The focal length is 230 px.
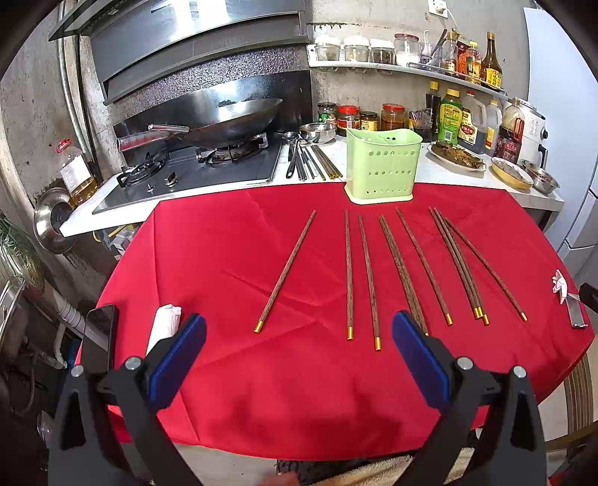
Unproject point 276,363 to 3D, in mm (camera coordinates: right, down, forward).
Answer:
(-25, 127, 239)

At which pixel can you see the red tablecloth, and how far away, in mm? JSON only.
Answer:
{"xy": [232, 261], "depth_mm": 360}

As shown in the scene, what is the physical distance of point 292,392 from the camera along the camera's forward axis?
0.700 feet

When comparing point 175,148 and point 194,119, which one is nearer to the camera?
point 194,119

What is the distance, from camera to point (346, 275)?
32.1cm

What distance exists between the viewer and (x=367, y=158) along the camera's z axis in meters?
0.371

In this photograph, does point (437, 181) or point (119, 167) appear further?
point (119, 167)

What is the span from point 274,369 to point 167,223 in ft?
1.320

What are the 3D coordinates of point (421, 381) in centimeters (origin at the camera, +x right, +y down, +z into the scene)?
(5.1, 5.3, 7.4)

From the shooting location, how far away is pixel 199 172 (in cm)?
62.8

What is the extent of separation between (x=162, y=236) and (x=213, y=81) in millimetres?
664

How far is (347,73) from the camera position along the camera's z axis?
0.641m

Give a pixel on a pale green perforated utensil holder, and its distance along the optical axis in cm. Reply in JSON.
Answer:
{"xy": [383, 164], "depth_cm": 38.1}

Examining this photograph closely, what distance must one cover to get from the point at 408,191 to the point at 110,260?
4.098 ft

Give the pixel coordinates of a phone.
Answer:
(99, 337)

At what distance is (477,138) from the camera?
2.067 ft

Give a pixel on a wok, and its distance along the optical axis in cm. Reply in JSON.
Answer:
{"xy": [232, 119], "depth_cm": 48.8}

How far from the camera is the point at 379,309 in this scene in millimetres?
277

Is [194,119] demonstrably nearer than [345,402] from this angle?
No

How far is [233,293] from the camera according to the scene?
1.037 ft

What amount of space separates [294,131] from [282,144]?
0.473 ft
